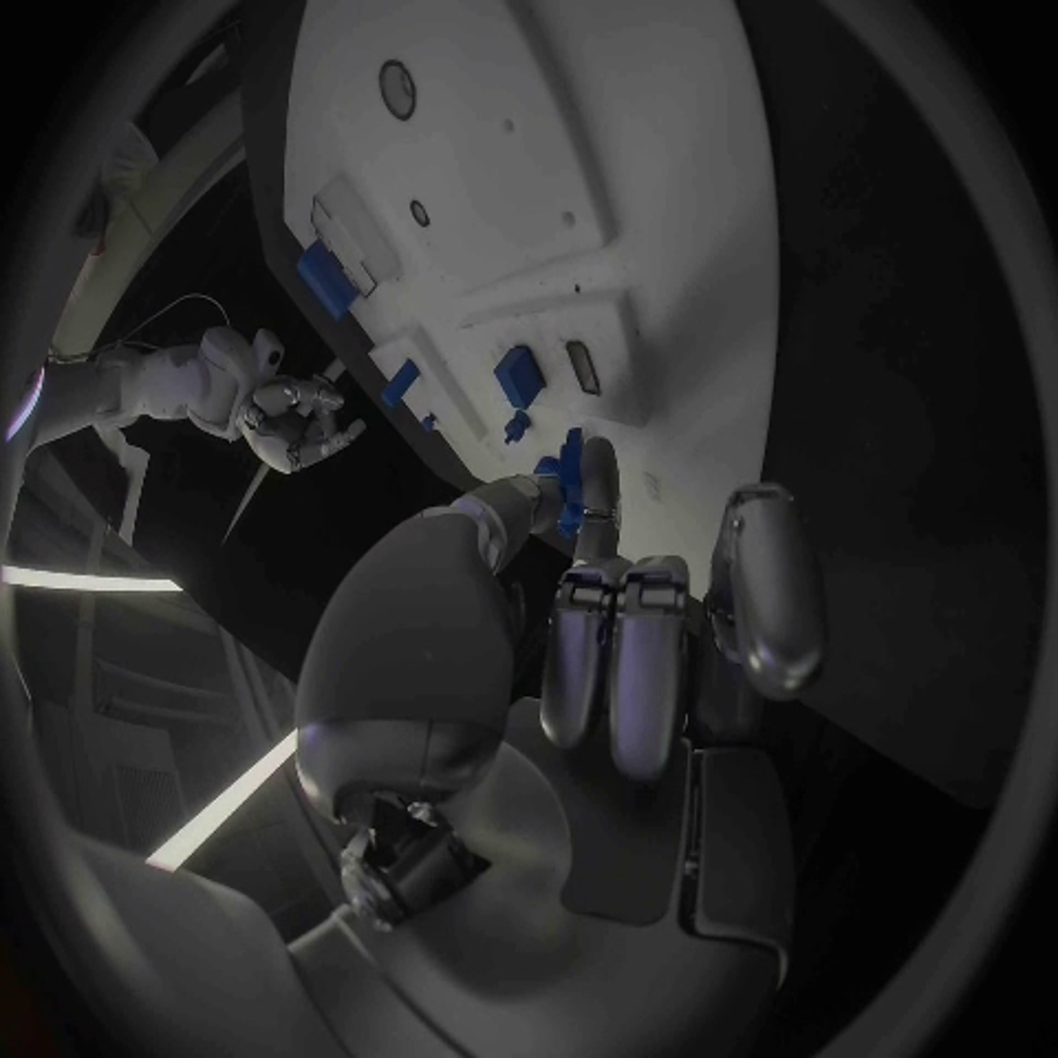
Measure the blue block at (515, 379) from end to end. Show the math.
Actual span ≈ 2.1 cm
Opposite edges: (501, 387), (539, 368)
Apparent span = √((539 − 501)² + (387 − 368)²) = 42 px
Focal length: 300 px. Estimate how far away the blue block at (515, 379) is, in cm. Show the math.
Distance = focal length × actual span / apparent span = 300 × 2.1 / 42 = 15.0 cm
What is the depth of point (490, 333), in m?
0.147
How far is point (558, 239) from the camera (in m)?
0.082
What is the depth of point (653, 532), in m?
0.206
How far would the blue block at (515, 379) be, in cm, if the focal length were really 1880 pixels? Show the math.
Distance = focal length × actual span / apparent span = 1880 × 2.1 / 42 = 94.0 cm
